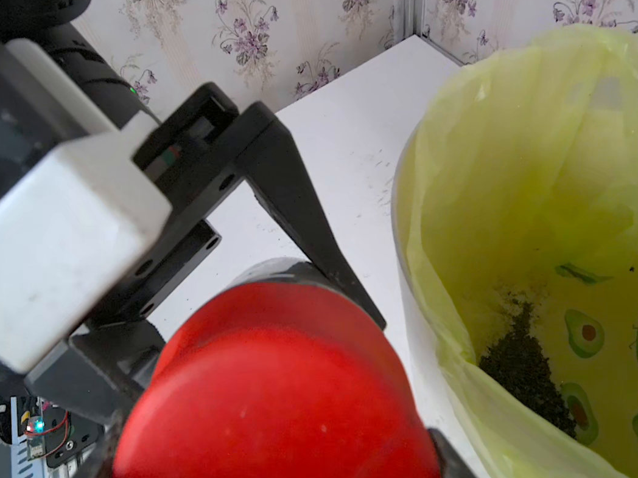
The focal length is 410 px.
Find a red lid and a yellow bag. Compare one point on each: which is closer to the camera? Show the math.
Red lid: pixel (278, 464), depth ≈ 7.1 cm
Yellow bag: pixel (631, 177), depth ≈ 29.7 cm
Comparison: 7.1 < 29.7
Closer: red lid
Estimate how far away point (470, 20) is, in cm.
69.2
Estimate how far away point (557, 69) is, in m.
0.286
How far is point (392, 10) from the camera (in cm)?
80.7
